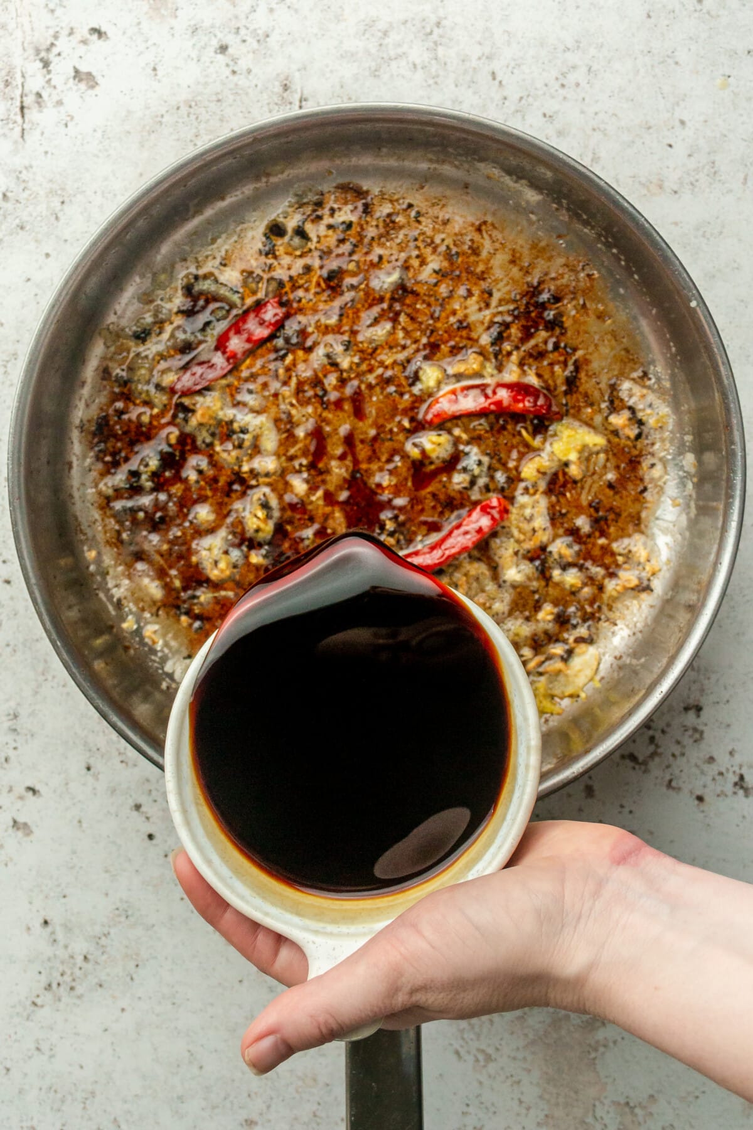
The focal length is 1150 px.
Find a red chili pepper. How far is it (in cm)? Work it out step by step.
Location: (488, 400)
Endpoints: (423, 406), (551, 398)
Span in pixels = √((551 − 423)² + (406 − 398)²) = 128 px
Real span ≈ 5.0 cm
Depth = focal length × real span / span in pixels = 1150 × 5.0 / 128 = 44.9 cm
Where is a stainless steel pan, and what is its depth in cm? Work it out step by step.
Location: (258, 190)
Endpoints: (27, 371), (733, 399)
Span in pixels = √((733 − 27)² + (399 − 371)²) = 707 px
Real span ≈ 27.5 cm
Depth = focal length × real span / span in pixels = 1150 × 27.5 / 707 = 44.7 cm
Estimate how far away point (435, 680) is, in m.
0.359
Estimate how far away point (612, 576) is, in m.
0.458
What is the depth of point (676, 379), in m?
0.460
